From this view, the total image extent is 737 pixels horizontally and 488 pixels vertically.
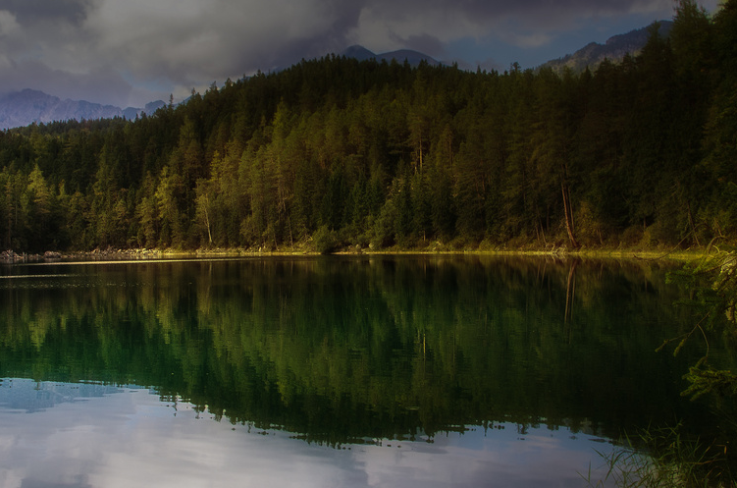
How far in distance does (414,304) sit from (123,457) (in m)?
22.4

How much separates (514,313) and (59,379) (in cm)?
1693

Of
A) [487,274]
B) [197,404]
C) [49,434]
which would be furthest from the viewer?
[487,274]

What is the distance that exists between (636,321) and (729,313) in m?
20.8

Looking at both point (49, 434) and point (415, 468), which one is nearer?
point (415, 468)

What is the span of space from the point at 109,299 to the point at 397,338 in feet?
82.6

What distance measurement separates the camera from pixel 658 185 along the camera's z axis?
54386 millimetres

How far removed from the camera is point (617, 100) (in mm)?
61620

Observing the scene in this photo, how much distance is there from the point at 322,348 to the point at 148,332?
31.6 feet

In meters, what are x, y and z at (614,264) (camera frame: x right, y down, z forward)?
(17.77, 1.42, 54.35)

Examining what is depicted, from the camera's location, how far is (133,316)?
35999mm

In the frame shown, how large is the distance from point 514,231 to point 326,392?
6083 cm

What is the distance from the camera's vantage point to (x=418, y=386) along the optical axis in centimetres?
1848

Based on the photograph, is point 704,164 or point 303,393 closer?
point 303,393

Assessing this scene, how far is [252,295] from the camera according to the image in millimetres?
44540

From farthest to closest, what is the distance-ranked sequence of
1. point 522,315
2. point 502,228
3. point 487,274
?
point 502,228, point 487,274, point 522,315

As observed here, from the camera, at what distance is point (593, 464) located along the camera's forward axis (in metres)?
11.8

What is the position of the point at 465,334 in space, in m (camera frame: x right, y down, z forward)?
(3.26, 3.02, 25.40)

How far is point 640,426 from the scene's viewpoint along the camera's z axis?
533 inches

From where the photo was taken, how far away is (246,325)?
3087 cm

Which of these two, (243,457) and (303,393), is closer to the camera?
(243,457)

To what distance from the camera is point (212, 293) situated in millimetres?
47771

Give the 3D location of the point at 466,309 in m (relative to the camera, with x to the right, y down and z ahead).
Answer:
(4.14, 2.75, 31.81)
